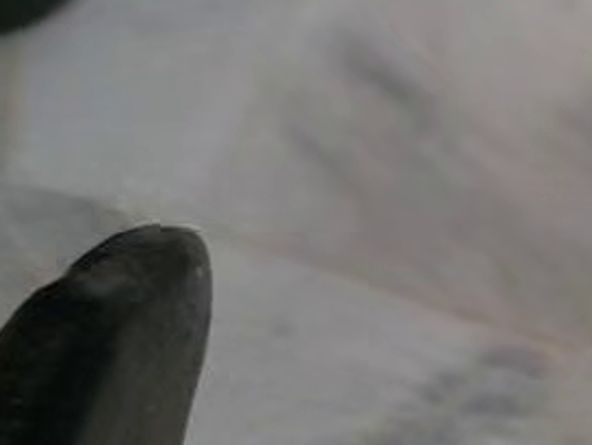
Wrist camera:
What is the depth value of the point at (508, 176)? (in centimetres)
69.5 centimetres
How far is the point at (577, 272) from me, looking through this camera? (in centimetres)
67.1 centimetres
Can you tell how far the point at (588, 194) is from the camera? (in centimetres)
68.3 centimetres
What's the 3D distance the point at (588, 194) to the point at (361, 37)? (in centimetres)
23.1 centimetres
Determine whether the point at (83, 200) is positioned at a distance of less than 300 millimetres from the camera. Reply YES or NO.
NO
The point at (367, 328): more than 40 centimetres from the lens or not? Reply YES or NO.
YES
